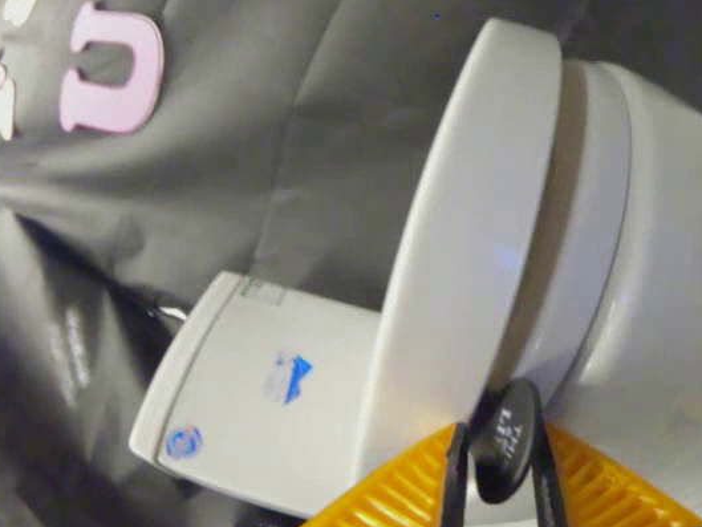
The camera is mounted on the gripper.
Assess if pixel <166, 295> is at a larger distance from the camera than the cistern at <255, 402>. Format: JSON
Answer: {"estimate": true}
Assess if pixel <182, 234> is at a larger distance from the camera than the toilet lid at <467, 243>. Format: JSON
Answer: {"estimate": true}
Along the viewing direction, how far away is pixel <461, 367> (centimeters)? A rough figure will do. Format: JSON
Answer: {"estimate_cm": 13}
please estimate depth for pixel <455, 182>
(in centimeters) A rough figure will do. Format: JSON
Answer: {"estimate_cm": 12}
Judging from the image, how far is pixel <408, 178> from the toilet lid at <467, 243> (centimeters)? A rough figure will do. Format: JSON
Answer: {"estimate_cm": 58}
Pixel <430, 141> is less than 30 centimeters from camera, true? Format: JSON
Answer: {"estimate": false}
